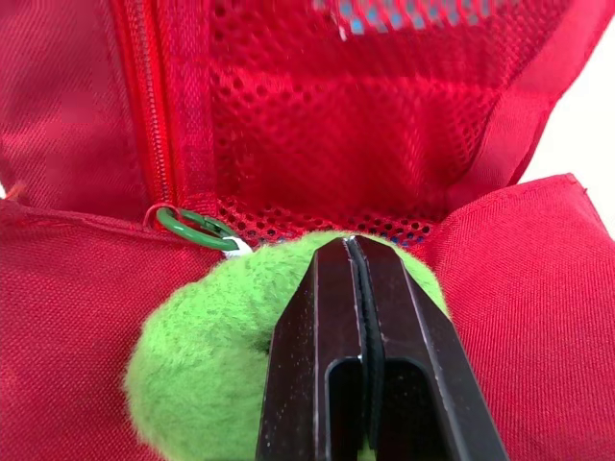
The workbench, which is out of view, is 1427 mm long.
Question: Not the pixel distance, the real one: how far is the zipper at (145, 96) from point (191, 148)? (in cm) Answer in a sentence.
Answer: The straight-line distance between the zipper at (145, 96) and point (191, 148) is 1.6 cm.

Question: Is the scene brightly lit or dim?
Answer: Brightly lit

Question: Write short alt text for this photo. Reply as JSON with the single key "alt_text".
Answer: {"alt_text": "A dark gripper over a fuzzy bright green object lying on red fabric with a mesh panel and a zipper"}

Question: Is the zipper at (145, 96) more distant from the camera than 20 cm? Answer yes or no.
Answer: No.

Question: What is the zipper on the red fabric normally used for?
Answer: Opening and closing it

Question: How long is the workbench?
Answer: 1427 mm

Question: how far point (544, 318) from point (111, 251)
(in cm) Answer in a sentence.
Answer: The actual distance between point (544, 318) and point (111, 251) is close to 9.4 cm.

